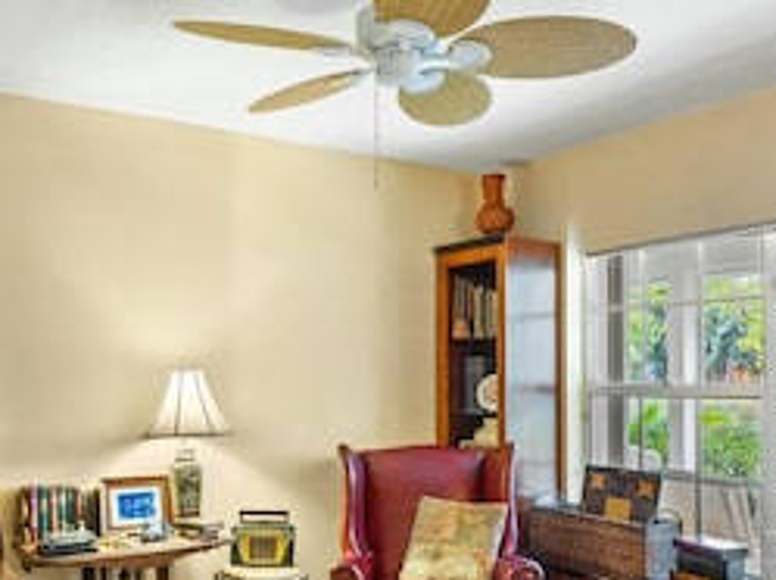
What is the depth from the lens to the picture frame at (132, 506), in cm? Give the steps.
Opposite edges: (100, 503), (172, 503)
Physical size across the view ~ 30.7 cm
Size in the image = 172 - 100 = 72 px
Focal length ~ 820 px
Distance from the camera = focal length * physical size / size in the image = 820 * 30.7 / 72 = 349.6 cm
